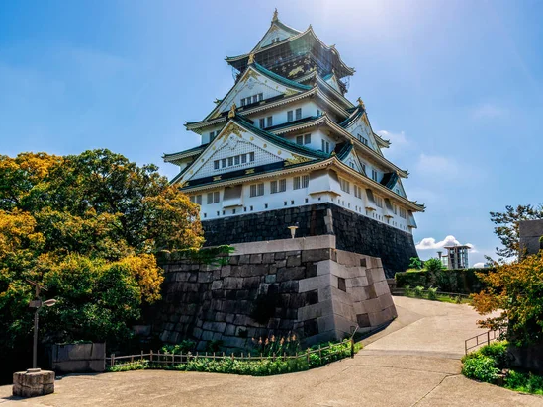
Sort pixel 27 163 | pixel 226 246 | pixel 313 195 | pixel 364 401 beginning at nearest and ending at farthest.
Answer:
pixel 364 401 < pixel 226 246 < pixel 27 163 < pixel 313 195

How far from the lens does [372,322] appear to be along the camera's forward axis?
18.2 metres

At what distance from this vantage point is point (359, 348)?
15197mm

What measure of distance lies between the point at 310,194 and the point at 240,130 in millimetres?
7790

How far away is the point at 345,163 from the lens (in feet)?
103

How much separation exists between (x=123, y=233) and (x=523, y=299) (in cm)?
1631

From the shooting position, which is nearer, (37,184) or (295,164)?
(37,184)

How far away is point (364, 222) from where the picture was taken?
32.5 metres

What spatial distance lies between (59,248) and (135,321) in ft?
16.0

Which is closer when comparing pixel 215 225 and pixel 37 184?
pixel 37 184

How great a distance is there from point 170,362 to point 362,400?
908cm

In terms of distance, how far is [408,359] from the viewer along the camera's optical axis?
1332cm

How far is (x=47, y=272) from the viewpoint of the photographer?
16.8 metres

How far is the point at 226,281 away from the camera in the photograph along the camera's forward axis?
1932 centimetres

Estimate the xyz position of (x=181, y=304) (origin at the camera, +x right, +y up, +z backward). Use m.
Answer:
(-4.02, -4.53, -20.30)

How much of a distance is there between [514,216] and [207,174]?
2362cm

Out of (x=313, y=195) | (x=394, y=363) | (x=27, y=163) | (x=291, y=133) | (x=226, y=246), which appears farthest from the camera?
(x=291, y=133)

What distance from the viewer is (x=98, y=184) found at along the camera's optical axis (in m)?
21.0

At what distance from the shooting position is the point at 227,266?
19.6m

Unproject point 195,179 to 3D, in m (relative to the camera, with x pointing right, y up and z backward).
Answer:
(-5.84, 1.86, -34.83)

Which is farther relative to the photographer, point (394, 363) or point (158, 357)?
point (158, 357)

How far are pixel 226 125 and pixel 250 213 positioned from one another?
692 cm

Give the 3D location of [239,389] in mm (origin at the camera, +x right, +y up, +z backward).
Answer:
(-817, -4818, -11748)
